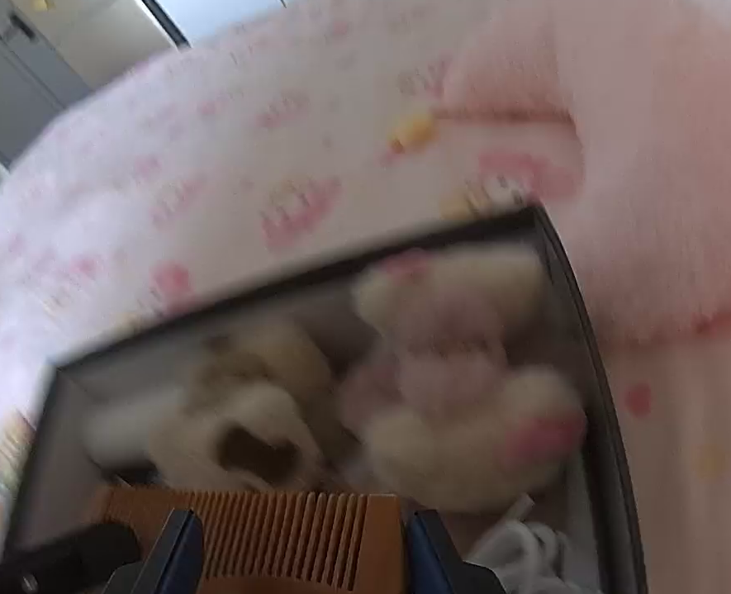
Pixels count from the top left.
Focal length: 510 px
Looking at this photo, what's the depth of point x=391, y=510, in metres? 0.114 metres
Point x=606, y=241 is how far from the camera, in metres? 0.226 metres
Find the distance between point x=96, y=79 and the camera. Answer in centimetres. 181.9 centimetres
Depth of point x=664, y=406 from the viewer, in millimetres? 213 millimetres
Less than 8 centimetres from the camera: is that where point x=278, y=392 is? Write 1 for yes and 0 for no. 0
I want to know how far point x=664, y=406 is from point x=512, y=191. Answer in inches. 7.5 inches
